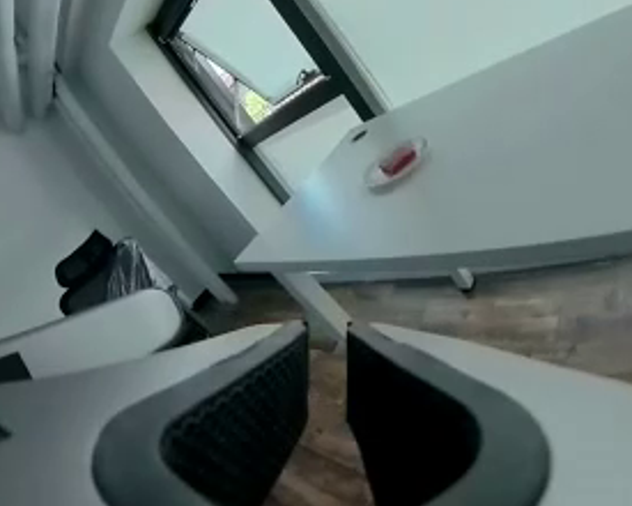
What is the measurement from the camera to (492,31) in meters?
0.853

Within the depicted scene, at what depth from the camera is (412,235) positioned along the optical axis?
1.452 feet

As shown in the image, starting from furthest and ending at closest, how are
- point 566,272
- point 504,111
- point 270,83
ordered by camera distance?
1. point 270,83
2. point 566,272
3. point 504,111

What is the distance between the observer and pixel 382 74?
118.5 cm

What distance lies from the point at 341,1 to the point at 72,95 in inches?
71.15

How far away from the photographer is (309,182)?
91.6 centimetres

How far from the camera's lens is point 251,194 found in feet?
6.335

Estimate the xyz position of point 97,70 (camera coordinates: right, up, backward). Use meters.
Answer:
(-1.329, 1.000, -1.665)

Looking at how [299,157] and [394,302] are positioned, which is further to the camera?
[299,157]

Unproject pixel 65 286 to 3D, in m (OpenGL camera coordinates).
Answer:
(-1.190, -0.222, -1.520)

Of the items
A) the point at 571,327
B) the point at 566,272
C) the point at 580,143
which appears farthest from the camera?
the point at 566,272

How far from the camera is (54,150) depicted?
80.38 inches

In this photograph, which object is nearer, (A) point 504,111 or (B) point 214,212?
(A) point 504,111

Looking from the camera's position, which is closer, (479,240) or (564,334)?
(479,240)

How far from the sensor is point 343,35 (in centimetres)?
113.0

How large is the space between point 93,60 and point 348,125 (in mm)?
1579

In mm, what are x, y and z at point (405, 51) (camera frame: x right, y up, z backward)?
(326, 700, -1062)

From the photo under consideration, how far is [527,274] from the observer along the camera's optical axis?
3.693ft

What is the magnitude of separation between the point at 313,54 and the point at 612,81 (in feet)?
3.570

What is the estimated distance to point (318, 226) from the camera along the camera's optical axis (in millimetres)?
660

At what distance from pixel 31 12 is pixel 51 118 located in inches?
47.40

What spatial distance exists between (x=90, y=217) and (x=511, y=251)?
2605mm

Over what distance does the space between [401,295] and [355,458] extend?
672 millimetres
